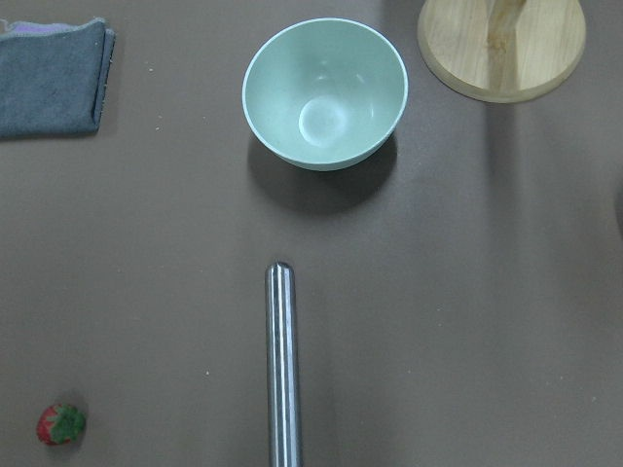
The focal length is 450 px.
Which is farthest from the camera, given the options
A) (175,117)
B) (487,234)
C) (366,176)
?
(175,117)

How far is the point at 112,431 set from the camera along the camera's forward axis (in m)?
0.364

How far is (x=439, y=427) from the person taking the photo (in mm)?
339

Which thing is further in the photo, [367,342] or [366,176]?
[366,176]

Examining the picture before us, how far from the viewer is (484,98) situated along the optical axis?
0.404 meters

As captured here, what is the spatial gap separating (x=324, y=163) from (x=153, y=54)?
0.242 m

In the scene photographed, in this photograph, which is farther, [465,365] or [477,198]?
[477,198]

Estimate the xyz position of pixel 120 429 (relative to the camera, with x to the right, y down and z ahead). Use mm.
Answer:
(-156, 160, 364)

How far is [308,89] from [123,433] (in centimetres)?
33.3

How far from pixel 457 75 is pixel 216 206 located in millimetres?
247

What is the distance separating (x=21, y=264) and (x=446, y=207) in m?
0.385

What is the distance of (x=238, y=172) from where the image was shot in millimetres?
413

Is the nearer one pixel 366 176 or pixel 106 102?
pixel 366 176

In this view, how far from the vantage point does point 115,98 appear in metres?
0.449

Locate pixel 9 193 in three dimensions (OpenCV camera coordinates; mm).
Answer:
(-293, -38, 434)

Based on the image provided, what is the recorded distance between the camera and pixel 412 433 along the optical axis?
340 mm

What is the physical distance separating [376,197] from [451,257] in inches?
3.19

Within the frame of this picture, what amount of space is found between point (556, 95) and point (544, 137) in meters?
0.043

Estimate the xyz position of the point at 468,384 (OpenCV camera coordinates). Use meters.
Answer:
(0.119, 0.117, 0.345)

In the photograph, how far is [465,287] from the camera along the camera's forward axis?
0.364 m

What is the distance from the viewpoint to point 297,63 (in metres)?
0.401

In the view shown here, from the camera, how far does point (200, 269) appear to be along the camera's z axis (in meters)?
0.392

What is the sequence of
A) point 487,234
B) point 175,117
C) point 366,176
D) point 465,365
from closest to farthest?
point 465,365
point 487,234
point 366,176
point 175,117
